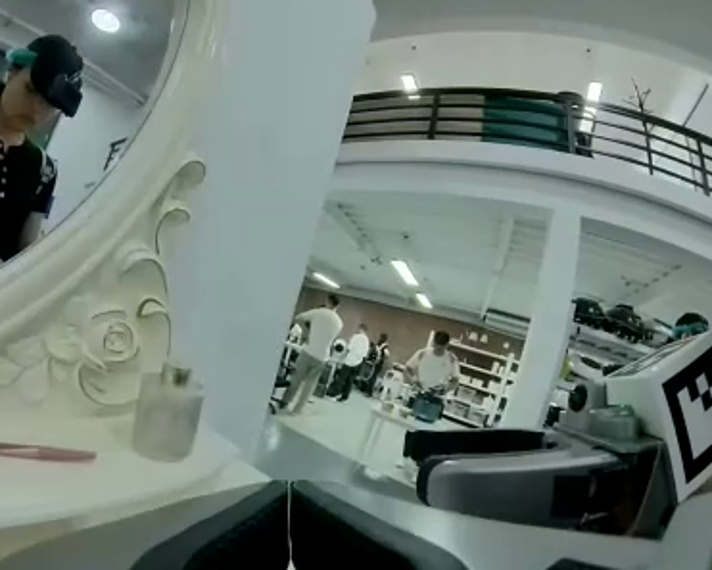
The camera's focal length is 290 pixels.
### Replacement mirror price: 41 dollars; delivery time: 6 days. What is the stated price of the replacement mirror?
The stated price of the replacement mirror is 41 dollars.

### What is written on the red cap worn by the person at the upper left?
The cap is black, not red.

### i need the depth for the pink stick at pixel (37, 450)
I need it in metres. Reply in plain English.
0.12 metres.

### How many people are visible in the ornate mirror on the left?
One person.

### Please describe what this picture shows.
The picture shows a bright, white workshop-like interior with several people in the background beneath a railed upper level, and an ornate cream mirror frame with a small bottle beside it in the left foreground.

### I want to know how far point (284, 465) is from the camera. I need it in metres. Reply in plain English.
1.83 metres from the camera.

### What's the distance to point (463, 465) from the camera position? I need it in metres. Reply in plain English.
I'd say 0.11 metres.

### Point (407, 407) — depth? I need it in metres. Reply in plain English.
It's roughly 2.61 metres from the lens.

